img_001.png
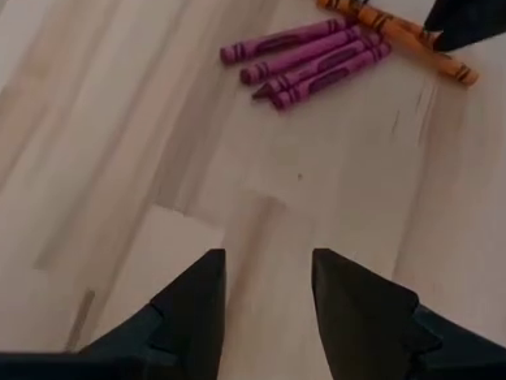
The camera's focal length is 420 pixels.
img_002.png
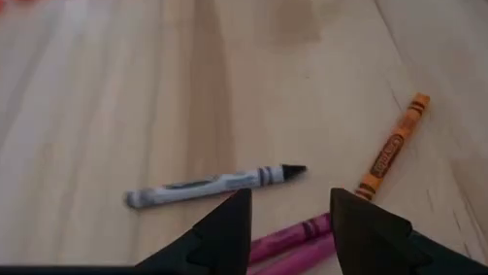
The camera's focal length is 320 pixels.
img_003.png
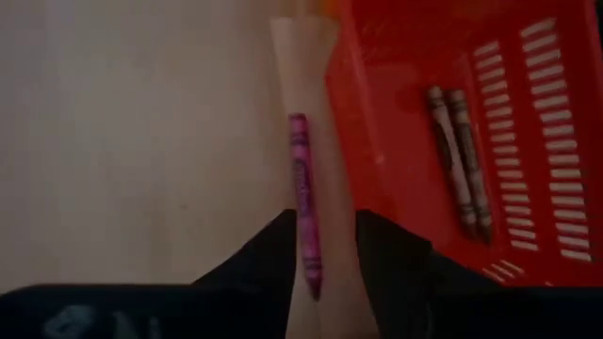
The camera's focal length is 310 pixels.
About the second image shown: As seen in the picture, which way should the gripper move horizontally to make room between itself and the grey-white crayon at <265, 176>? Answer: right
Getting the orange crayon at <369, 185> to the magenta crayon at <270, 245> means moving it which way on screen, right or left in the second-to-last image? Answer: left
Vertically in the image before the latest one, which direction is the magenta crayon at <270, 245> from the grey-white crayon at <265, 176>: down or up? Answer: down
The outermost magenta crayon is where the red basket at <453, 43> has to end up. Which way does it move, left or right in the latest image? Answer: left
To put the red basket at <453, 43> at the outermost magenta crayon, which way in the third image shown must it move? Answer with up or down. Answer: down
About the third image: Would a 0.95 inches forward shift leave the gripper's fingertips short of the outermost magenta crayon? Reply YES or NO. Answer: YES.
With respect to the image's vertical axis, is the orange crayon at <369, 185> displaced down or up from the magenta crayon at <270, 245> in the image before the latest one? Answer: up
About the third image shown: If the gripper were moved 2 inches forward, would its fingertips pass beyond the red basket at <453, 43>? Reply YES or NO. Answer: NO.
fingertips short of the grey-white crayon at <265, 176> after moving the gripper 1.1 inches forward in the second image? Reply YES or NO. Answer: YES.
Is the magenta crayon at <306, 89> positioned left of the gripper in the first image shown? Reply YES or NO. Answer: NO.
